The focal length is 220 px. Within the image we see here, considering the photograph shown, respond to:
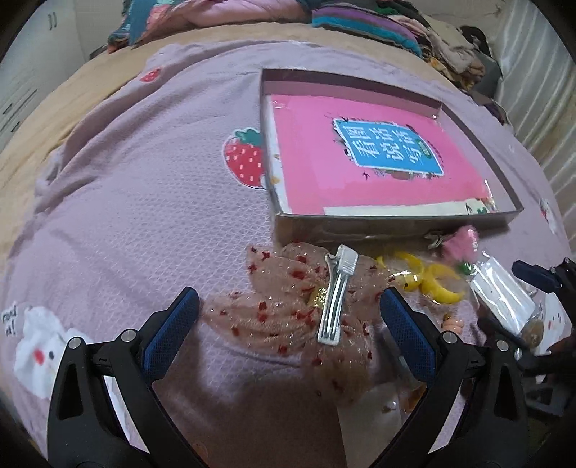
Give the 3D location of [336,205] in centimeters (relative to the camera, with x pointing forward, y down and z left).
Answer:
(16.5, -1.8, -3.7)

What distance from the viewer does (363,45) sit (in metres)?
0.58

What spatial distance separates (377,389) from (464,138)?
35.3cm

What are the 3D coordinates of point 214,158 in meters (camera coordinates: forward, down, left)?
(0.179, -0.062, 0.064)

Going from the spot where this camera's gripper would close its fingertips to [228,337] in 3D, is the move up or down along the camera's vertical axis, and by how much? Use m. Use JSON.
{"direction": "down", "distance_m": 0.022}

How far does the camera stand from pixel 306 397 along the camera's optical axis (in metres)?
0.10

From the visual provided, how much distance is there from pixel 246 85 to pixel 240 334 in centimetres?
29.0

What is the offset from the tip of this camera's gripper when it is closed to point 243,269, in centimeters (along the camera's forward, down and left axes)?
(0.4, -1.0, 2.7)

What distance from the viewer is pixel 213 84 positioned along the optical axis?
241 mm

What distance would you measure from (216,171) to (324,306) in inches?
5.37

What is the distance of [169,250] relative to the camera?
0.13 meters

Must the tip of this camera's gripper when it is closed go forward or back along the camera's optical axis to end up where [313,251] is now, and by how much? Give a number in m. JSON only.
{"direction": "back", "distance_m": 0.018}

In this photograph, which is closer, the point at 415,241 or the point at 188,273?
the point at 188,273

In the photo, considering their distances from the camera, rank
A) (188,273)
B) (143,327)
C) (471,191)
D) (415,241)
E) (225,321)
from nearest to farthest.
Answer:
(143,327) → (225,321) → (188,273) → (415,241) → (471,191)

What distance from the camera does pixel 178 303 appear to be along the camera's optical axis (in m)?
0.09

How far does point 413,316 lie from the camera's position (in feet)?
0.26

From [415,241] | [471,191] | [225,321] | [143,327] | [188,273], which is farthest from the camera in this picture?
[471,191]

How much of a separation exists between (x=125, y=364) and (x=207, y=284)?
7.9cm

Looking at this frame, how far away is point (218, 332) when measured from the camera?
10.7 cm

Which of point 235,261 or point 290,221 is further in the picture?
point 235,261

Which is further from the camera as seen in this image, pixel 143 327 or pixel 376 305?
pixel 376 305

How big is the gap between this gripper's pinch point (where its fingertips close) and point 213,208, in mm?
77

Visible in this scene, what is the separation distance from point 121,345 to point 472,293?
0.23 metres

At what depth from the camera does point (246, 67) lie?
287 mm

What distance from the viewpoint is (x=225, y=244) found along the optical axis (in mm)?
141

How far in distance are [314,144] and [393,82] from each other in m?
0.32

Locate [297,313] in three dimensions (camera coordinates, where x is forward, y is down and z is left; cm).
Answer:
(9.3, 3.7, -0.4)
